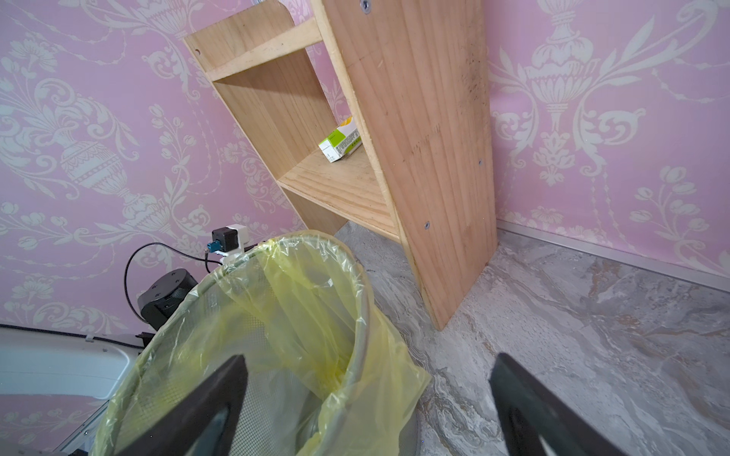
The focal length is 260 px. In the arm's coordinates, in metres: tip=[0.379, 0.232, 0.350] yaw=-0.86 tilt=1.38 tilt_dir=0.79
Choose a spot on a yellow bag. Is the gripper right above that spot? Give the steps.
Yellow bag: at (285, 307)
Spot straight below the gripper: below the image
Error right in the image ≈ -0.164 m
Error up in the image ≈ 0.154 m
Image right, in the arm's axes = (cos(yaw), sin(yaw)) = (cos(-0.86), sin(-0.86)) = (0.652, -0.758)
Image up, in the arm's axes = (-sin(yaw), cos(yaw)) = (0.758, 0.652)
Move = error right · image right + error up · image up = -0.164 · (0.652, -0.758) + 0.154 · (0.758, 0.652) = (0.010, 0.225) m
Goal = tip + move = (0.379, 0.232) + (0.010, 0.225) = (0.389, 0.457) m
Length of the move = √(0.010² + 0.225²) = 0.225 m
Lined up (within 0.02 m)? 0.225 ≥ 0.02, so no
